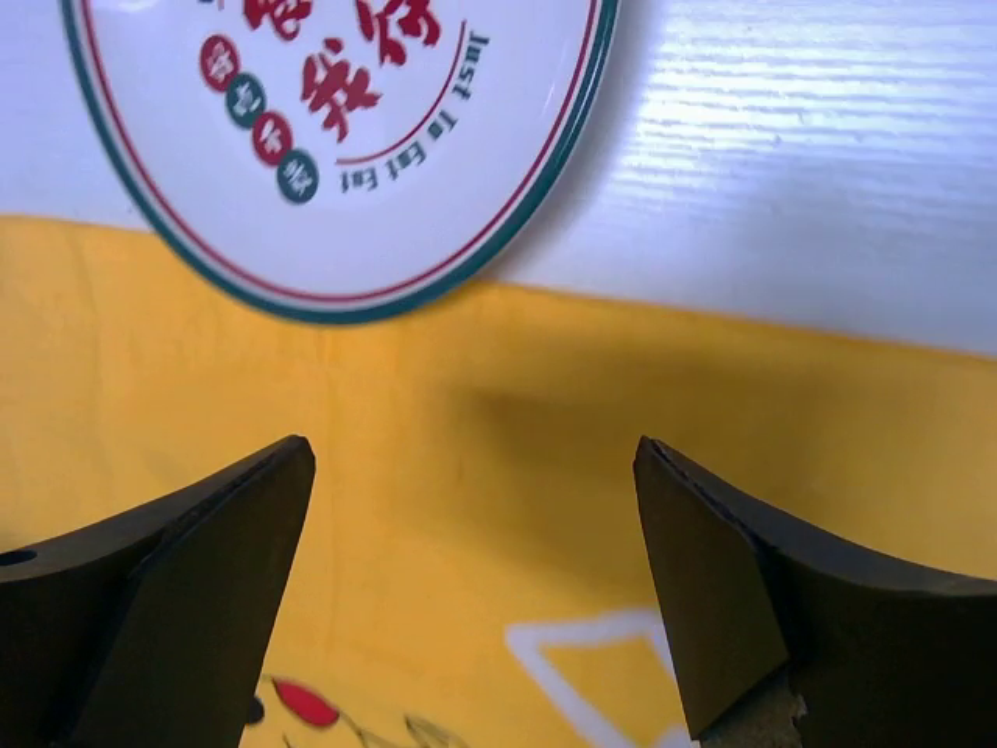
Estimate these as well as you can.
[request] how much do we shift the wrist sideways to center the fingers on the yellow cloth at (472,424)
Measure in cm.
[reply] left 0.3 centimetres
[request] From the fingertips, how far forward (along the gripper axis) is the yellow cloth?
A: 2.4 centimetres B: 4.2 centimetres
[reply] B: 4.2 centimetres
